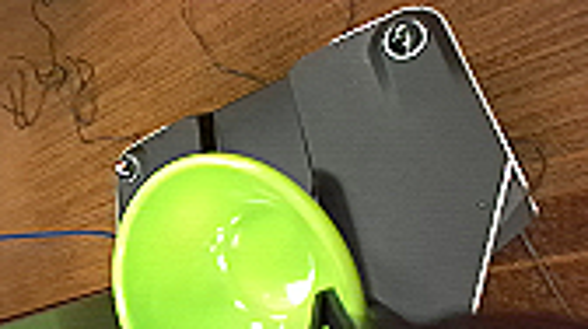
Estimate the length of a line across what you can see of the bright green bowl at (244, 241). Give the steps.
Real size ~ 9.7 cm
Opposite edges: (117, 241), (341, 241)
Size in pixels = 341 - 117 = 224 px
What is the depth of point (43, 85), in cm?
117.7
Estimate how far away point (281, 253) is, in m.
0.149
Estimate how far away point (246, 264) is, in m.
0.156
